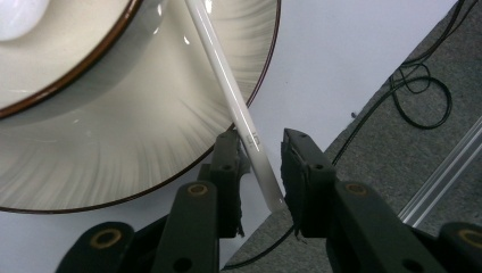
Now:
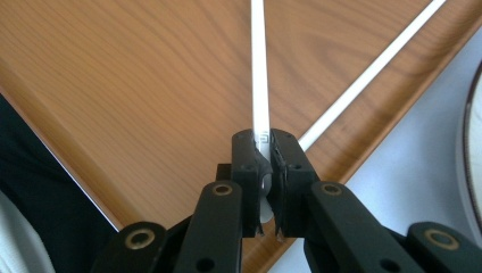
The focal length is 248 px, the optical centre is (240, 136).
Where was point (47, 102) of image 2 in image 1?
out of view
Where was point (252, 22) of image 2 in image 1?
out of view
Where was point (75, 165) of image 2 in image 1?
out of view
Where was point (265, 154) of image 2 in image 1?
moved
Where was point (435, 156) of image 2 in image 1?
out of view
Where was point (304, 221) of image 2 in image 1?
on the gripper
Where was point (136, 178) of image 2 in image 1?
out of view
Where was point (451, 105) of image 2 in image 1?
out of view
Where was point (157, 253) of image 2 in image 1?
on the gripper
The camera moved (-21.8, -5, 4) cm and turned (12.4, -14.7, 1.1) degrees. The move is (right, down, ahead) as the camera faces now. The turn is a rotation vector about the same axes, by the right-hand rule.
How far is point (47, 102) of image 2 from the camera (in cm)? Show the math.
Match in image 1: out of view, so can't triangulate
Depth ≈ 15.5 cm
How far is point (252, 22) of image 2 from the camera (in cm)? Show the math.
Match in image 1: out of view, so can't triangulate
Depth ≈ 13.5 cm
